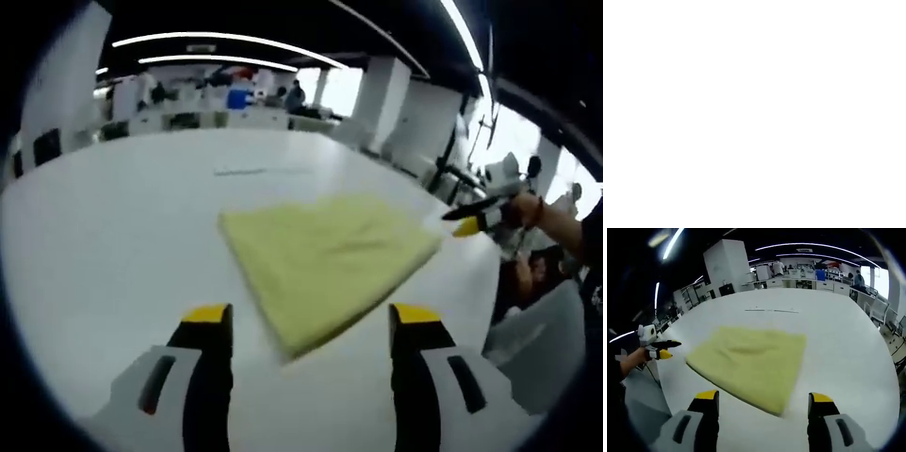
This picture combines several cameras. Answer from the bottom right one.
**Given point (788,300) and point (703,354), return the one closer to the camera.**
point (703,354)

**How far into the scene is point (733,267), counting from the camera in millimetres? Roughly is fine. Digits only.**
2028

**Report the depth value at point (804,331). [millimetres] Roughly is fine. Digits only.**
290

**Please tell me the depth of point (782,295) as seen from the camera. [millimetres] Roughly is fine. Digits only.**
640

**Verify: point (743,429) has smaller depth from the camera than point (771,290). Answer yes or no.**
Yes.

